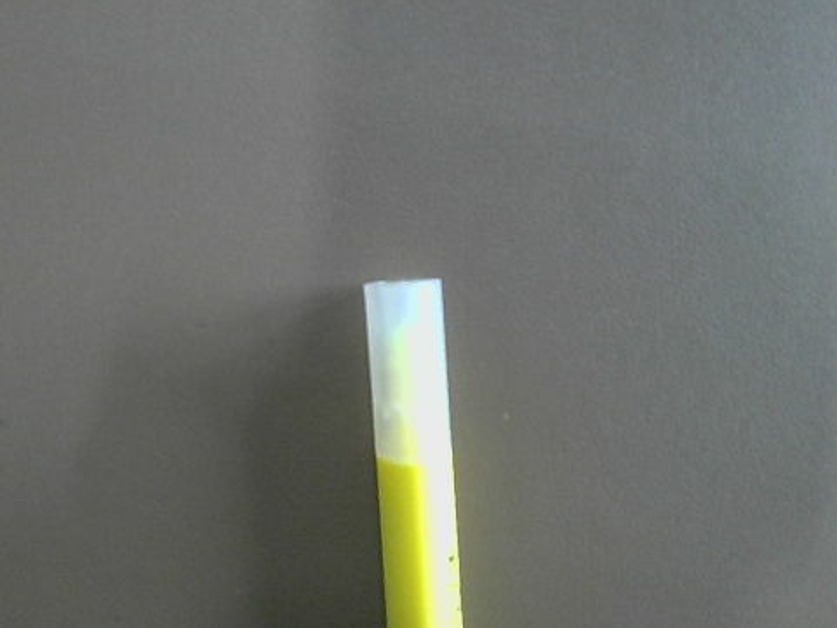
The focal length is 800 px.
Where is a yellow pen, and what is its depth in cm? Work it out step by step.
Pixel: (401, 308)
Opposite edges: (380, 504), (453, 499)
Span in the image = sqrt((453 - 380)**2 + (504 - 499)**2) = 73 px
Physical span ~ 1.5 cm
Distance = focal length * physical span / span in the image = 800 * 1.5 / 73 = 16.4 cm
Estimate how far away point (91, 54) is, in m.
0.165
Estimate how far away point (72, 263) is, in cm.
16.8
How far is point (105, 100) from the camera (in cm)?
16.6
